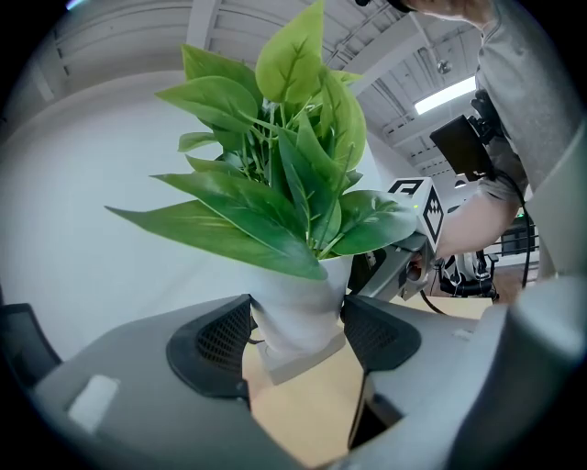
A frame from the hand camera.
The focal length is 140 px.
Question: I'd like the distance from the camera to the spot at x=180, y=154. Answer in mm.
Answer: 602 millimeters

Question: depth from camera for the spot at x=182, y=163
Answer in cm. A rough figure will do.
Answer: 61 centimeters

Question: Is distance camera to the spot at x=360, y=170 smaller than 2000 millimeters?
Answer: yes

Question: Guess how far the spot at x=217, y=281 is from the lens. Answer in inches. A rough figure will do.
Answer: 25 inches

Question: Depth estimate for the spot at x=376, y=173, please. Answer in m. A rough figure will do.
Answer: 1.22 meters

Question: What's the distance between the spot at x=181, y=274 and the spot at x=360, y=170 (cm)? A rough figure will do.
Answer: 145 centimeters

